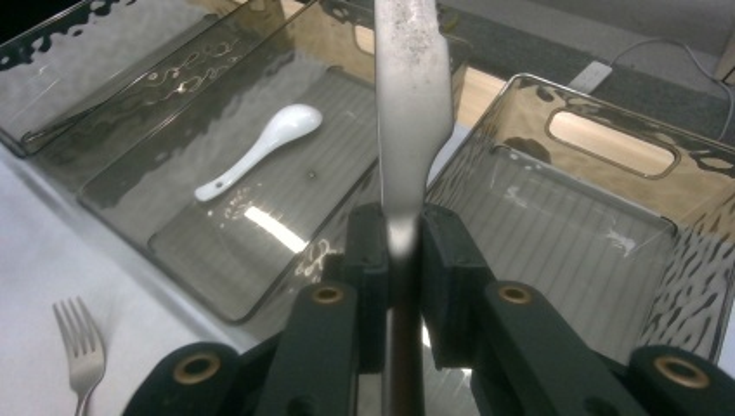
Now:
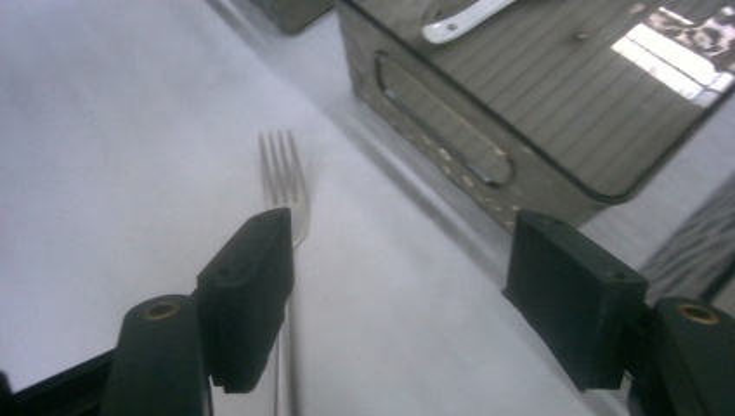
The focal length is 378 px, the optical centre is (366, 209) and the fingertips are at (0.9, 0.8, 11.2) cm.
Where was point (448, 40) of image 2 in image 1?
[215, 196]
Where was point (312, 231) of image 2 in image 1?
[108, 373]
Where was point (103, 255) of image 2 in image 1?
out of view
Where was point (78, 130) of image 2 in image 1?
out of view
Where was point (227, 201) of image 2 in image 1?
[35, 364]
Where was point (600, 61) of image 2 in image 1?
[326, 191]
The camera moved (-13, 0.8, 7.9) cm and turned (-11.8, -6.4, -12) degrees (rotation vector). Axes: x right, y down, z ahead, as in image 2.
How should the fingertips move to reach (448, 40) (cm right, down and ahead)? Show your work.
Match in image 1: (215, 196)
Lens distortion: small
Without the rotation = (215, 196) rotated by (11.8, 6.4, 12) degrees = (271, 92)
Disparity in x = 271 - 448 = -177 px
Pixels from centre = 271 - 366 = -95 px
Depth = (focal length * move right - pixels from centre * move ahead) / disparity = (378 * (-13) - (-95) * 7.9) / (-177) = (-4914 - (-750.5)) / (-177) = -4163.5 / (-177) = 23.5 cm
Right of the camera = (x - centre x) * depth / focal length = (448 - 366) * 23.5 / 378 = 5.1 cm
Down from the camera = (y - centre y) * depth / focal length = (40 - 209) * 23.5 / 378 = -10.5 cm
From the fingertips = (right, down, depth) - fingertips = (5.1, -10.5, 23.5) - (0.9, 0.8, 11.2) = (4.2, -11.3, 12.3) cm
Between the fingers? no
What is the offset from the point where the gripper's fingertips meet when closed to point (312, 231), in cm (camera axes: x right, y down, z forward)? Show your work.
Match in image 1: (108, 373)
Lens distortion: small
Without the rotation = (108, 373) rotated by (11.8, 6.4, 12) degrees = (159, 234)
Disparity in x = 159 - 312 = -153 px
Pixels from centre = 159 - 366 = -207 px
Depth = (focal length * move right - pixels from centre * move ahead) / disparity = (378 * (-13) - (-207) * 7.9) / (-153) = (-4914 - (-1635.3)) / (-153) = -3278.7 / (-153) = 21.4 cm
Right of the camera = (x - centre x) * depth / focal length = (312 - 366) * 21.4 / 378 = -3.1 cm
Down from the camera = (y - centre y) * depth / focal length = (231 - 209) * 21.4 / 378 = 1.2 cm
From the fingertips = (right, down, depth) - fingertips = (-3.1, 1.2, 21.4) - (0.9, 0.8, 11.2) = (-4.0, 0.4, 10.2) cm
Between the fingers? no
